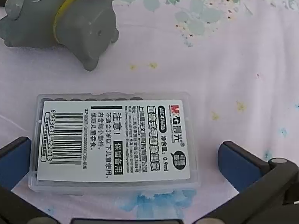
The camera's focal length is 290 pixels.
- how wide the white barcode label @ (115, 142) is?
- 43 millimeters
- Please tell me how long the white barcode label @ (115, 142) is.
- 78 millimeters
